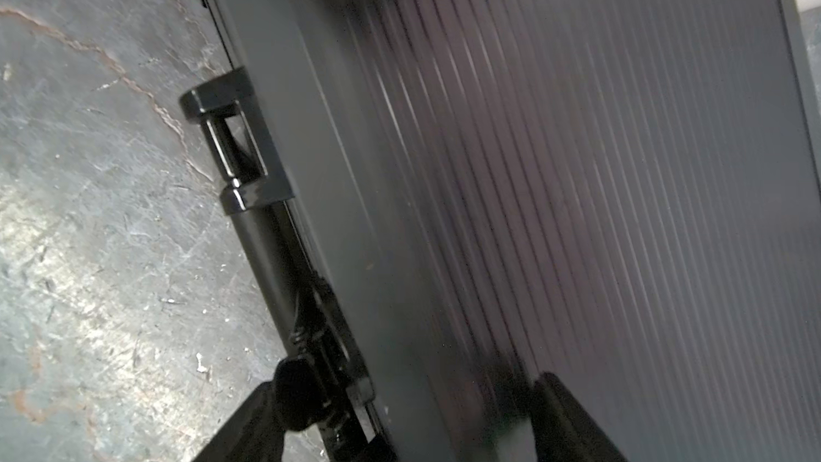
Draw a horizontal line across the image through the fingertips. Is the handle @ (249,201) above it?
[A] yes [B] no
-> A
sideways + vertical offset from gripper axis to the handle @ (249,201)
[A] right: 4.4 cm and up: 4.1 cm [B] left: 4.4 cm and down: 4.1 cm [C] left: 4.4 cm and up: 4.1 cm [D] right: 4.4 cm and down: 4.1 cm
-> C
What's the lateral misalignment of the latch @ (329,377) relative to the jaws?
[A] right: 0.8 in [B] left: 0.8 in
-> B
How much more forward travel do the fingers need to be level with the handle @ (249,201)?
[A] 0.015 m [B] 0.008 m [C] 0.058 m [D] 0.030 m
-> D
